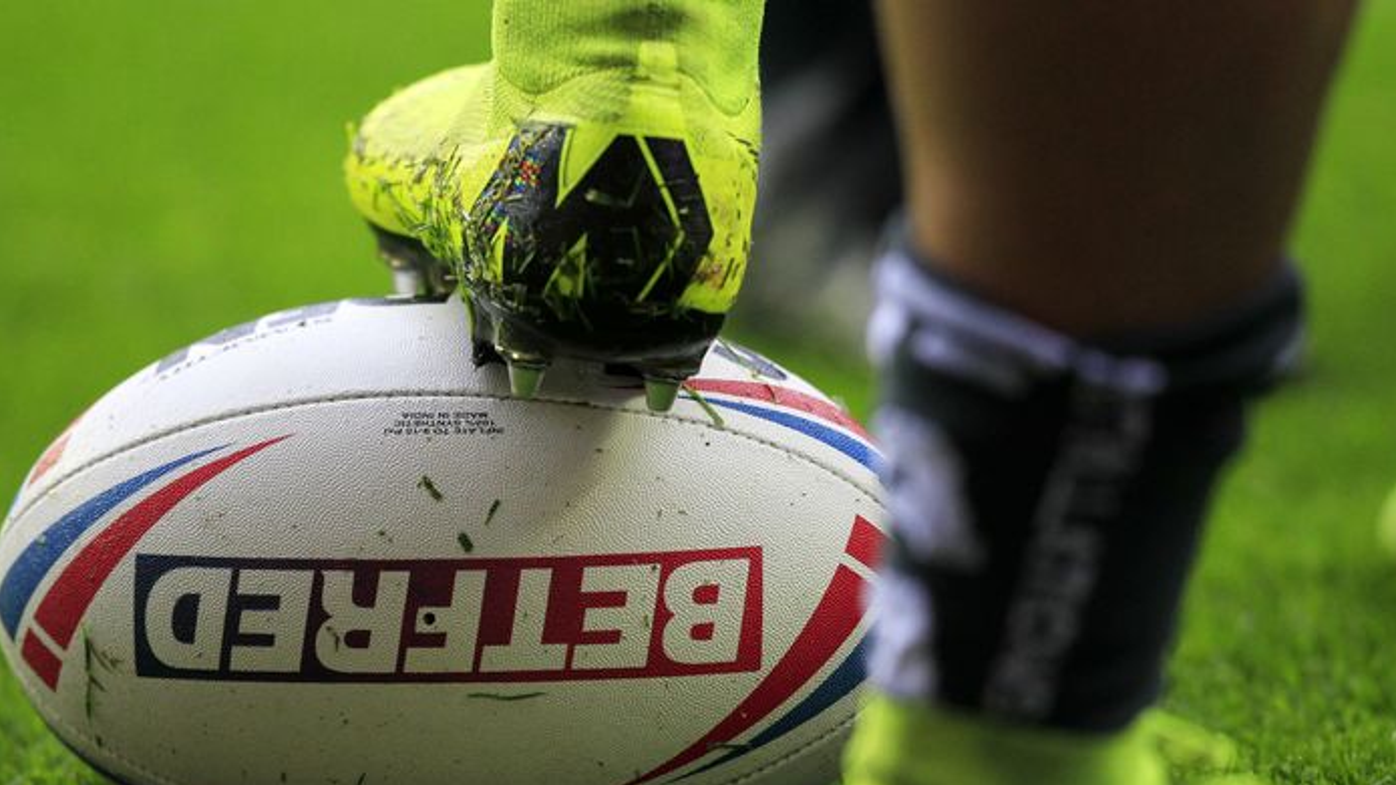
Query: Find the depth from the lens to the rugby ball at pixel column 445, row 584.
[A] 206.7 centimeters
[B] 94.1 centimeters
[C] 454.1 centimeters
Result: B
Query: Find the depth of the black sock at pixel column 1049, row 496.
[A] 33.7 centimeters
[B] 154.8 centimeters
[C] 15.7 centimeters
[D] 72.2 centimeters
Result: D
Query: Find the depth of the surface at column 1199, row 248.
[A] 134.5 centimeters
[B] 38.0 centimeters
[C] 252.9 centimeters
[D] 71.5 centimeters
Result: D
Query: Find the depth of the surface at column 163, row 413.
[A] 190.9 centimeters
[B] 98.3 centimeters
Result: B
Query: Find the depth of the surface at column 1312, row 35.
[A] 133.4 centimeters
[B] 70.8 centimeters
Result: B
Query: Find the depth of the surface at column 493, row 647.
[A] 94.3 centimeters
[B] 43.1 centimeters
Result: A
